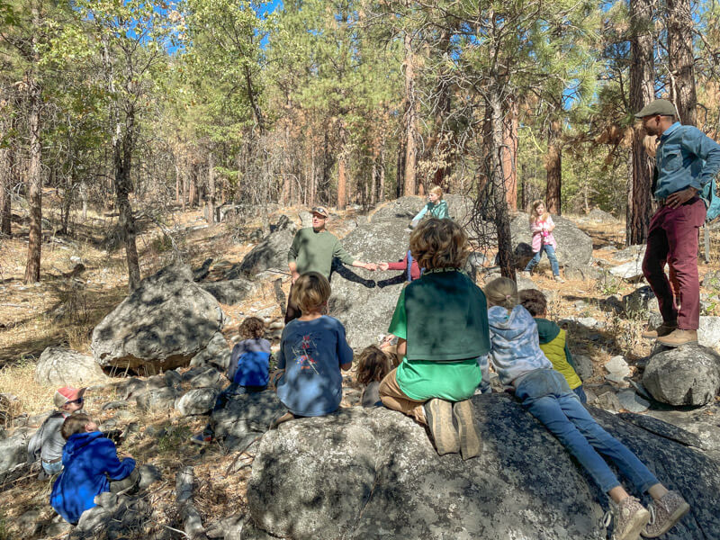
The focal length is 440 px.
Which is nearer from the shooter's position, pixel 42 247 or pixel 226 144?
pixel 42 247

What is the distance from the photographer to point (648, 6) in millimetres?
6688

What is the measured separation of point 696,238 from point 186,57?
767 cm

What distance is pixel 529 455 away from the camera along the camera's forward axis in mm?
2492

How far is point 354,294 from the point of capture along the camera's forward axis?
24.8 ft

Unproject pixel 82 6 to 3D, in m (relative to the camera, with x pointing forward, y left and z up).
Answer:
(6.82, 4.34, 4.11)

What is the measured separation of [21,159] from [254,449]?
21.6 ft

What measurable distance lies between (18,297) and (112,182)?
5418mm

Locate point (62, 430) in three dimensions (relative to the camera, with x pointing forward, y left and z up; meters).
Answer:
(3.86, 2.63, -1.42)

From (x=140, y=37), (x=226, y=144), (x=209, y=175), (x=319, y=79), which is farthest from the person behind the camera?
(x=209, y=175)

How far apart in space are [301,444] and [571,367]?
2234 millimetres

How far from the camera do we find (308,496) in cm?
239

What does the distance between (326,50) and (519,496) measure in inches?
828

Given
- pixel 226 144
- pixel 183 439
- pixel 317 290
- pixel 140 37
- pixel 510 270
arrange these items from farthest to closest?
pixel 226 144 → pixel 140 37 → pixel 510 270 → pixel 183 439 → pixel 317 290

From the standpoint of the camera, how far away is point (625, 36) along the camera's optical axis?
9117 mm

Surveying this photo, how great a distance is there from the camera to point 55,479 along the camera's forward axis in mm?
4156

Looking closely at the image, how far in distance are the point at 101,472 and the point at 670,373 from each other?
5.31m

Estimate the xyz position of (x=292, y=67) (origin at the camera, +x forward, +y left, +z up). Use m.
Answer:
(18.66, 2.86, 8.63)

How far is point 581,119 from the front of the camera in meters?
10.5

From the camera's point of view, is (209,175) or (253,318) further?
(209,175)

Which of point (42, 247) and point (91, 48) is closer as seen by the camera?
point (91, 48)

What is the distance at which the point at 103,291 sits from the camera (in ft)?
41.5

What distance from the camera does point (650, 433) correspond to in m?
3.00
